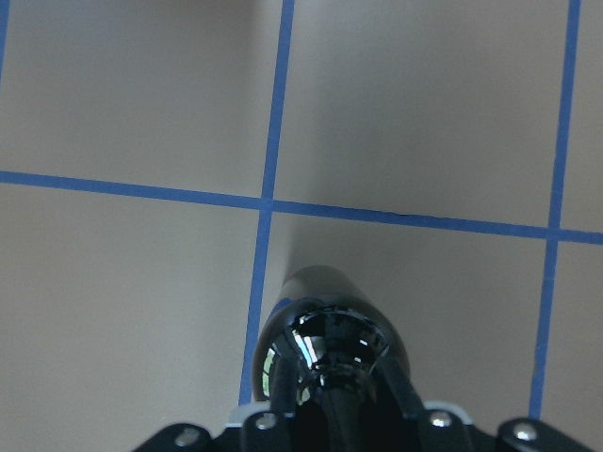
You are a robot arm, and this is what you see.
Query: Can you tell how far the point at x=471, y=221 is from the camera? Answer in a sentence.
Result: That's 14.3in.
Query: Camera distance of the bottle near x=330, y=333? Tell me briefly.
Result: 7.4in or so.
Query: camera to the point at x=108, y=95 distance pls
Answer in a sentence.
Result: The camera is 14.3in from the point at x=108, y=95.
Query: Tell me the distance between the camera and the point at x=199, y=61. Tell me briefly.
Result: Approximately 14.3in.
